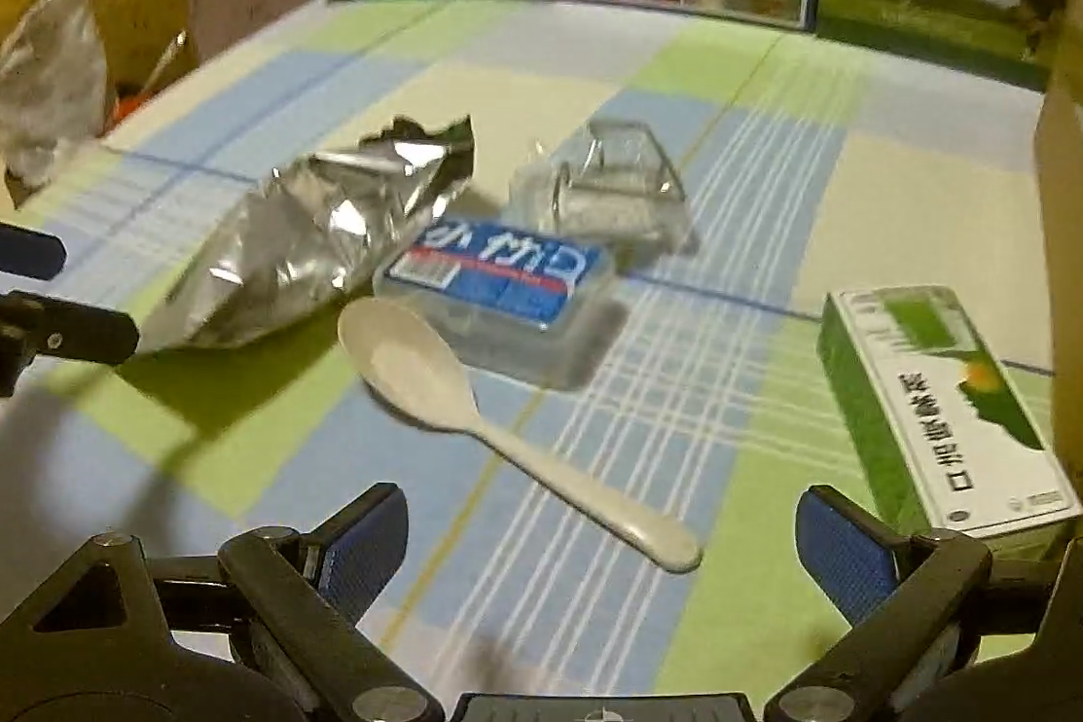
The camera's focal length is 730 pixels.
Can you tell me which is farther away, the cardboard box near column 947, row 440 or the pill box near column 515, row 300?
The pill box is the farther one.

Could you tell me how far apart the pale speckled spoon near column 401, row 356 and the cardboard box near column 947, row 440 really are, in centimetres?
Roughly 19.0 centimetres in a straight line.

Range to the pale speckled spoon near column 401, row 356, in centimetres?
Around 26.2 centimetres.

